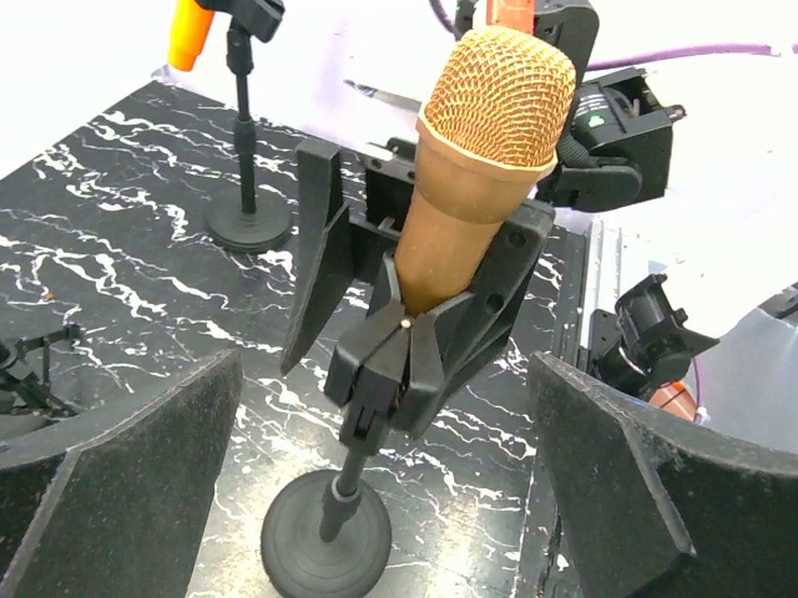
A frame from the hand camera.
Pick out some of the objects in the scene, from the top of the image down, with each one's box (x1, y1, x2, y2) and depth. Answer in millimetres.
1. black microphone stand: [206, 10, 292, 254], 606 mm
2. black microphone stand: [262, 140, 554, 598], 386 mm

